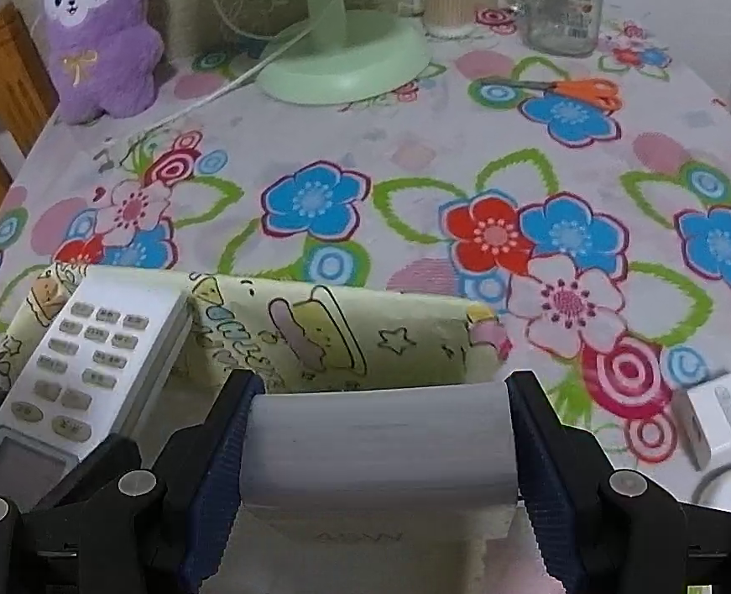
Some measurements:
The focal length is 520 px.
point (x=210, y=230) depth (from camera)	345 millimeters
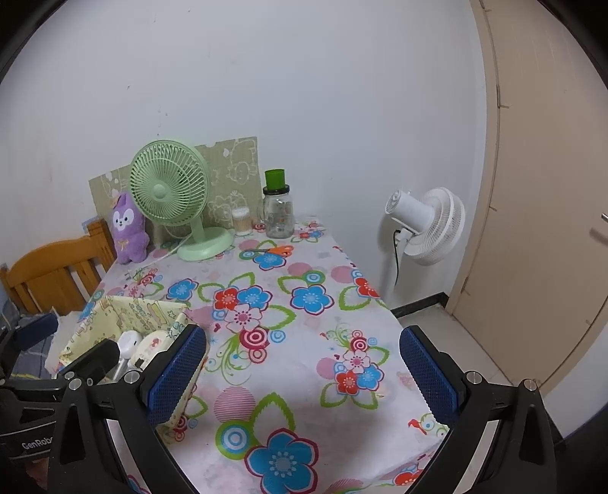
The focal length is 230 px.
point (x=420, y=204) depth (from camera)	684 millimeters
